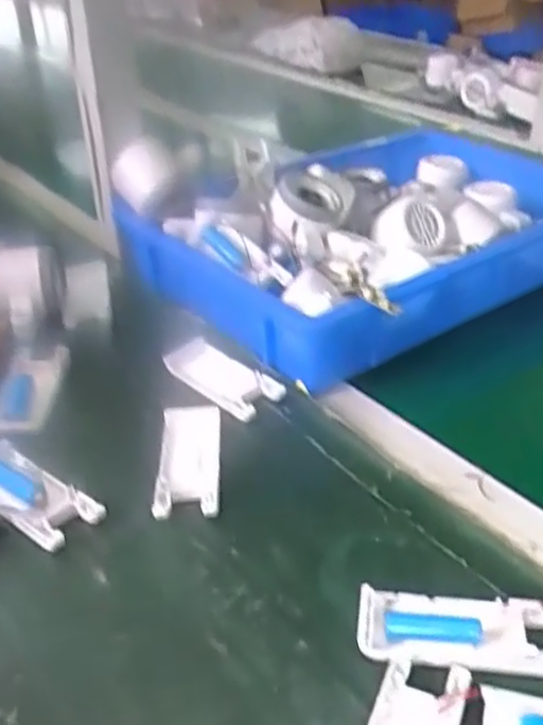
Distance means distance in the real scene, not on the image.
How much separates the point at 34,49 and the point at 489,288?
1.44 m

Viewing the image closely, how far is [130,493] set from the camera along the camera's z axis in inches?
18.14

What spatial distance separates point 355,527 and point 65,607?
6.90 inches

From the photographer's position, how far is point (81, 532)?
43.6 centimetres

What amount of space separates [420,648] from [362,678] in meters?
0.04

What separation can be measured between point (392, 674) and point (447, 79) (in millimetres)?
1275

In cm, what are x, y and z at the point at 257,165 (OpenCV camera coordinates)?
(-1.3, -18.8, 71.1)

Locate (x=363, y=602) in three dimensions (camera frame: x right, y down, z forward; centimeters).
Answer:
(4.9, 12.9, 37.4)

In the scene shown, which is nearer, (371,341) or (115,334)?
(371,341)

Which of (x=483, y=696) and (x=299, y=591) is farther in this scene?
(x=299, y=591)

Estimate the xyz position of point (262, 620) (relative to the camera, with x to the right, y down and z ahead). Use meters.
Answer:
(-0.005, 0.140, 0.379)

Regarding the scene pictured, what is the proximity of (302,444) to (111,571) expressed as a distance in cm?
15.6

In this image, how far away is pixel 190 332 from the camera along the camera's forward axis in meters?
0.58

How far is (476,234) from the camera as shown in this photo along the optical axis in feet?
2.22

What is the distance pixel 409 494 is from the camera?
453mm

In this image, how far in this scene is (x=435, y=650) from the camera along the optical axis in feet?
1.17

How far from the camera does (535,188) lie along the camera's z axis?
0.78 metres

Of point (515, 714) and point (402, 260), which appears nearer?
point (515, 714)

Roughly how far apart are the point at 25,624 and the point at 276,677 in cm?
13.8

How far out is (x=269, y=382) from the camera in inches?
21.08

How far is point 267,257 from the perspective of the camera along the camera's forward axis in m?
0.56

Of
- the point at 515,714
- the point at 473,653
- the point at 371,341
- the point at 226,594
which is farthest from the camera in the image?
the point at 371,341

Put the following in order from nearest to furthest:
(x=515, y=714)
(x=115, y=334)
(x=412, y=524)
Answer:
(x=515, y=714) → (x=412, y=524) → (x=115, y=334)
